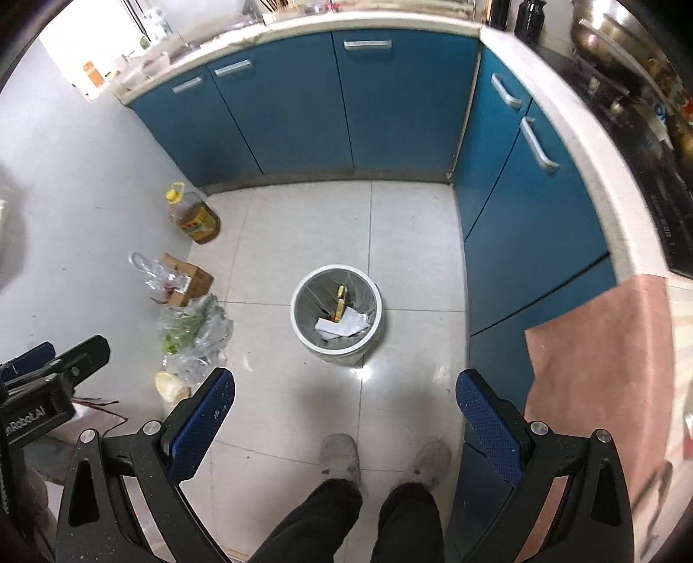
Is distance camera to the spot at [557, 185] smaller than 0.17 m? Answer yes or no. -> no
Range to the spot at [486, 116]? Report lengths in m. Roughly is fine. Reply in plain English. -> About 0.53 m.
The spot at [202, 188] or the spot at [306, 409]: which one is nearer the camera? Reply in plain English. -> It's the spot at [306, 409].
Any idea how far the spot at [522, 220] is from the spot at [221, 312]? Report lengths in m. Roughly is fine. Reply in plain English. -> Best guess: 1.06 m.
